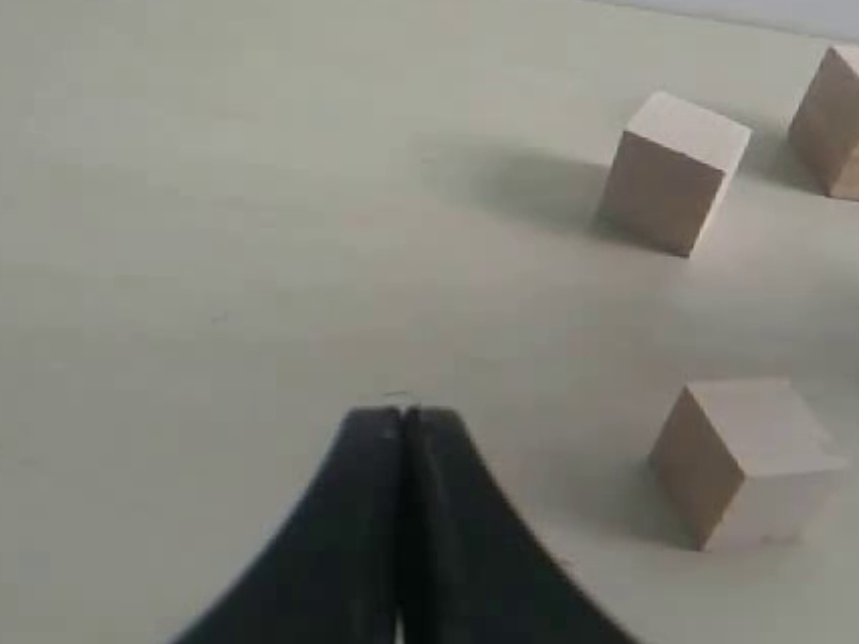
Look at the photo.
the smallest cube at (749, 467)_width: 54 mm.
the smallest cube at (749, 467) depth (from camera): 306 mm.
